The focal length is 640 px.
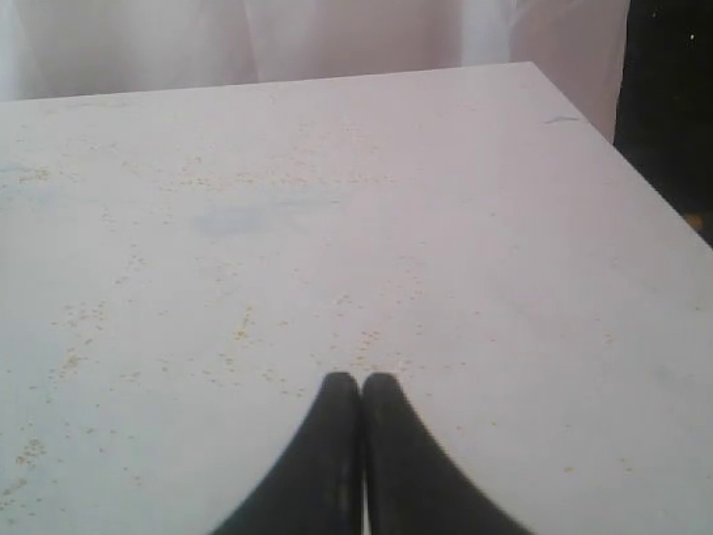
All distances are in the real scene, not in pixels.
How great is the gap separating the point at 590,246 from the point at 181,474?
28.3 cm

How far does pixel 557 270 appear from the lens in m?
0.402

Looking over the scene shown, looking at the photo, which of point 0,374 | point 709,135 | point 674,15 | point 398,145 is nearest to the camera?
point 0,374

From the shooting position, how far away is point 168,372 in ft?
1.143

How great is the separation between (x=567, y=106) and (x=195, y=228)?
1.185ft

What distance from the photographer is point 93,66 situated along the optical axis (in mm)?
726

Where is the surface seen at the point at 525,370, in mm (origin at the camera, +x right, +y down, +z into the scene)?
(87, 53, 336)

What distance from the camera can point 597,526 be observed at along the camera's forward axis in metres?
0.267

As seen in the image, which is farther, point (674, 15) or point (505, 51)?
point (674, 15)

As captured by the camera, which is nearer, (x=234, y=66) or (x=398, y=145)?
(x=398, y=145)

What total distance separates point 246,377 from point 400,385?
0.082 meters

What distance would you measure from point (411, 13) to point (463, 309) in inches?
18.11

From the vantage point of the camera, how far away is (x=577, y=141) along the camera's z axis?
1.772ft

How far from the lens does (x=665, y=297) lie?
376 mm

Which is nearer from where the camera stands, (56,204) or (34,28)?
(56,204)

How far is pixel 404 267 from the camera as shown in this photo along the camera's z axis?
1.355 ft

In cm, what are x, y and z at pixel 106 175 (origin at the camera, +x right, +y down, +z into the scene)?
(-20.7, -7.6, 53.4)

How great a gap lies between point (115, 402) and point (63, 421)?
26mm

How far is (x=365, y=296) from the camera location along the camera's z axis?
39.1 cm

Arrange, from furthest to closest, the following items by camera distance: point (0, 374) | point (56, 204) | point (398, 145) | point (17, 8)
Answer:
point (17, 8) > point (398, 145) > point (56, 204) > point (0, 374)

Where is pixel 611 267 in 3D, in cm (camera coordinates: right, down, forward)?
(15.7, 0.0, 40.1)

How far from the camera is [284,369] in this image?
0.346 m

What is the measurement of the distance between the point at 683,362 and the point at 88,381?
310mm
